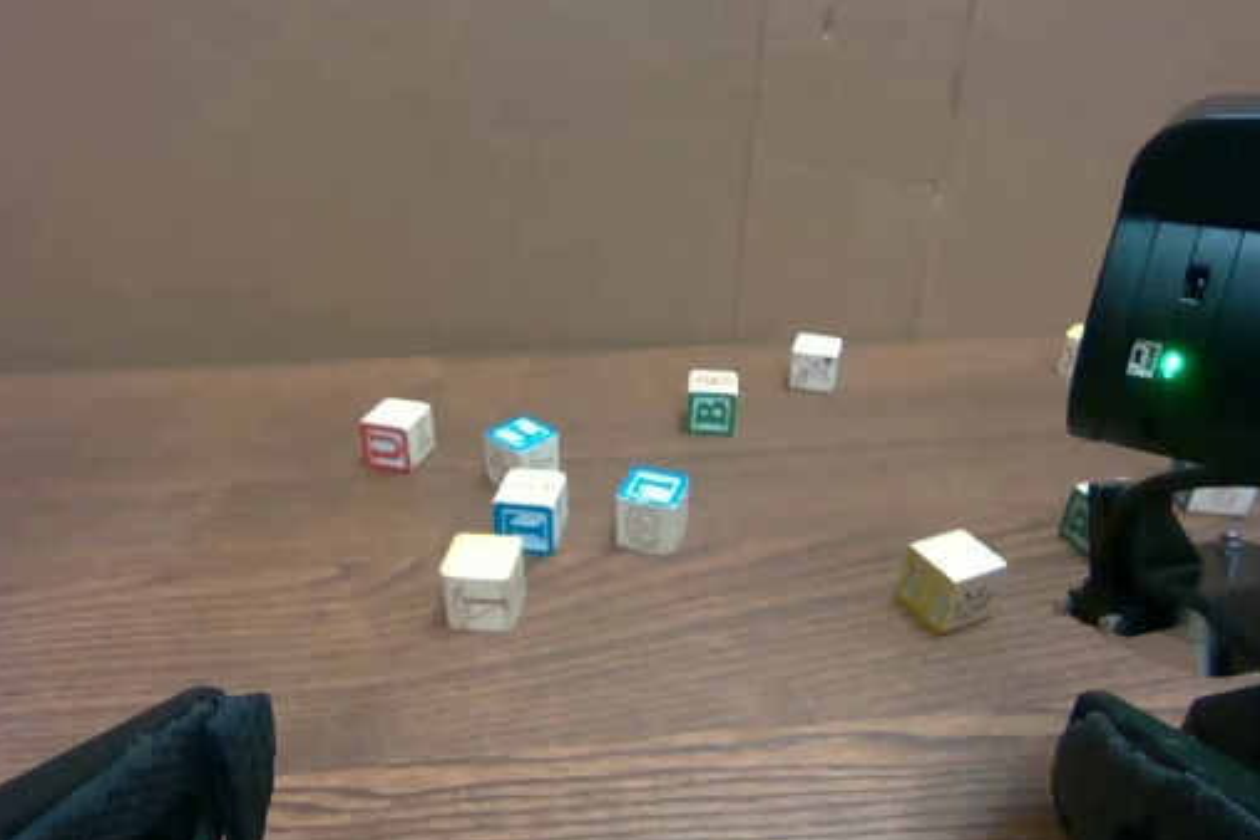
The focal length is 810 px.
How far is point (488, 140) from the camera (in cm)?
56.6
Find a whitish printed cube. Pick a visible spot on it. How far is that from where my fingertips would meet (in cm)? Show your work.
Where the fingertips would meet: at (622, 734), depth ≈ 9.5 cm
Whitish printed cube: at (953, 575), depth ≈ 34.1 cm
Ahead = object depth - fingertip depth = 34.1 - 9.5 = 24.6 cm
Right of the fingertips ≈ 13.8 cm
Down from the fingertips ≈ 2.0 cm
Total distance = sqrt(ahead^2 + right^2 + down^2) = sqrt(24.6^2 + 13.8^2 + 2.0^2) = 28.3 cm
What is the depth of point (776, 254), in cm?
61.8
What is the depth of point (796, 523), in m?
0.427
